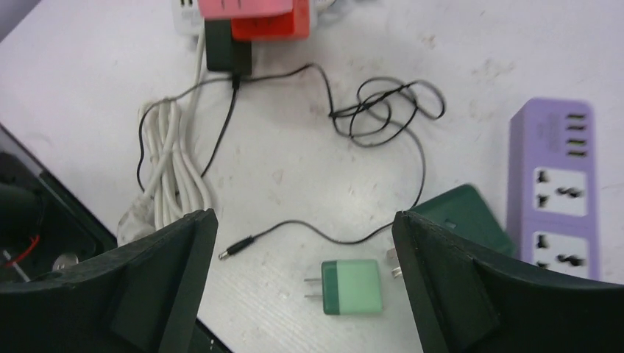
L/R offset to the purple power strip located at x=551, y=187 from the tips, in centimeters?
Something like 18.3 cm to the right.
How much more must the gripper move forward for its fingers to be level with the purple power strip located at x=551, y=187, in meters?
That'd be 0.062 m.
